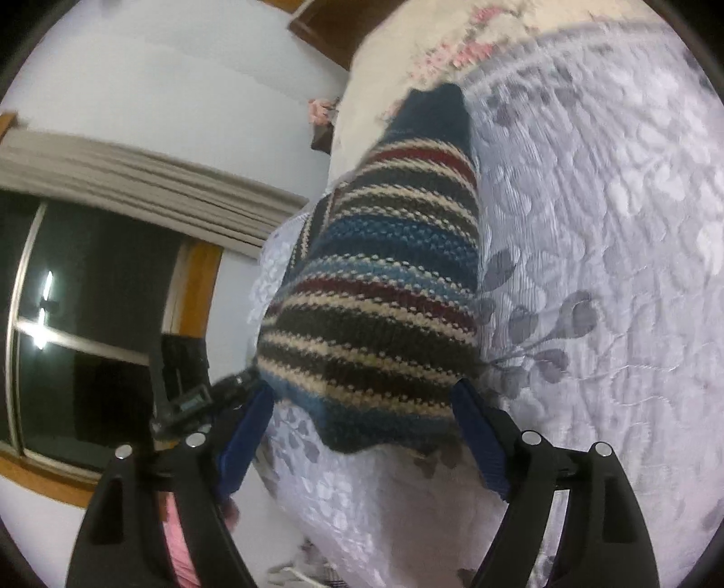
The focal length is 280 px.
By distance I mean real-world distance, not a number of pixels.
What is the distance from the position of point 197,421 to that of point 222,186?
3.944ft

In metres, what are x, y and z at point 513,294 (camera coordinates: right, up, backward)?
(0.089, 0.008, -0.147)

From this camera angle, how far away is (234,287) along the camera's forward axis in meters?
1.241

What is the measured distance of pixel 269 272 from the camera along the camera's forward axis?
51.9 cm

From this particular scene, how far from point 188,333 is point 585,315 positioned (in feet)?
4.505

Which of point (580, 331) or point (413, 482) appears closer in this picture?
point (580, 331)

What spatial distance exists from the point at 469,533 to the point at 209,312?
131.6 centimetres

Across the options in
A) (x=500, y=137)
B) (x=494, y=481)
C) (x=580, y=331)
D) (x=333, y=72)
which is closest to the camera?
(x=494, y=481)

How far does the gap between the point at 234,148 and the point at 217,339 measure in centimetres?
103.5

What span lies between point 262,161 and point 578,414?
5.537 ft

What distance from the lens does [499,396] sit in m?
0.141

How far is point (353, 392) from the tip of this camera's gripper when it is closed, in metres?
0.010

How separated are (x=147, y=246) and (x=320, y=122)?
1.266 metres

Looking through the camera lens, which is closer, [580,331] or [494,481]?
[494,481]

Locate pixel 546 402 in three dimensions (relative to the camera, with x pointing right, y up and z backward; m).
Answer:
(0.097, -0.049, -0.116)

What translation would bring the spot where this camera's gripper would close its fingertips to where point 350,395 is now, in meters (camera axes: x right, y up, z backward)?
(-0.006, -0.003, 0.009)

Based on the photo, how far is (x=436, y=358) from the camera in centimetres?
12.9

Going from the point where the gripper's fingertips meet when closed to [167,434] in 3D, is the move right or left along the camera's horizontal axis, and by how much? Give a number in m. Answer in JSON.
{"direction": "left", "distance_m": 0.210}

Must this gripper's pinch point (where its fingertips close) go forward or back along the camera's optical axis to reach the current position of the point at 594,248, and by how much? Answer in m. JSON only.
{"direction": "back", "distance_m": 0.021}

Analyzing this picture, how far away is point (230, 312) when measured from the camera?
121.9 centimetres

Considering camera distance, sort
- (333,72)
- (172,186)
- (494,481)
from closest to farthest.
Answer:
(494,481)
(172,186)
(333,72)

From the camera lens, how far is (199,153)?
1093mm

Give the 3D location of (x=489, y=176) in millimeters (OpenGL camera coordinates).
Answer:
(93, 96, -171)

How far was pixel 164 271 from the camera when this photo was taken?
41.86 inches

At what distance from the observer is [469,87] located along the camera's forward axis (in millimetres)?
191

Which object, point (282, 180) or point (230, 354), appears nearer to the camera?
point (230, 354)

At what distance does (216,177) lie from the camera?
108.4cm
